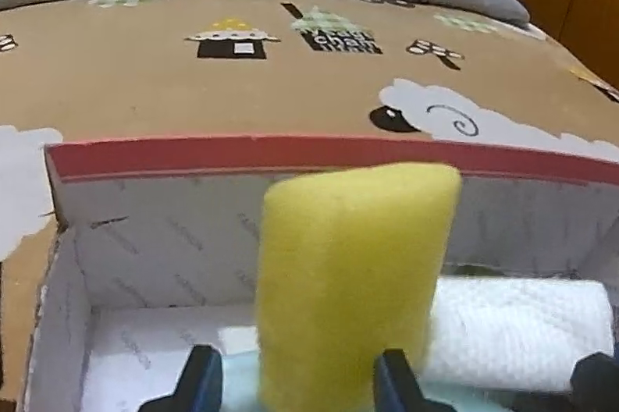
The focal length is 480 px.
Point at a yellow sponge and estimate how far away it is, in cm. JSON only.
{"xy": [350, 259], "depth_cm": 11.0}
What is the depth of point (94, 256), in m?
0.183
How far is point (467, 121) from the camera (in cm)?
41.1
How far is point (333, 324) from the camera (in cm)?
11.5
